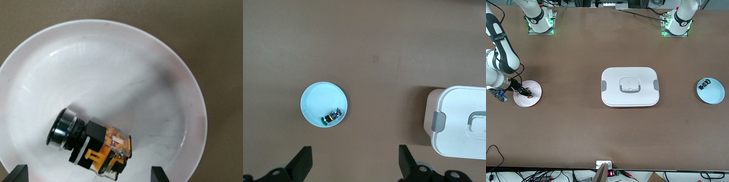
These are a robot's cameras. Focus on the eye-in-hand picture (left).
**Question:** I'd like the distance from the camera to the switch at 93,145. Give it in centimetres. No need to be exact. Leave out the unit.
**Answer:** 16

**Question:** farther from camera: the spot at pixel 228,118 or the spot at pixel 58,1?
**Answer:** spot at pixel 228,118

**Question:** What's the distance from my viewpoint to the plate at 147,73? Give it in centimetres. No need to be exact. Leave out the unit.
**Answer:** 18

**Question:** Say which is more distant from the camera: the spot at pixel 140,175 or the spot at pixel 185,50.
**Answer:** spot at pixel 140,175

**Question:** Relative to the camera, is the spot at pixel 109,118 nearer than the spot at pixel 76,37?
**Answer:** No.

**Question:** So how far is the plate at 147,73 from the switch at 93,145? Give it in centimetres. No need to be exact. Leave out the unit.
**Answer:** 7

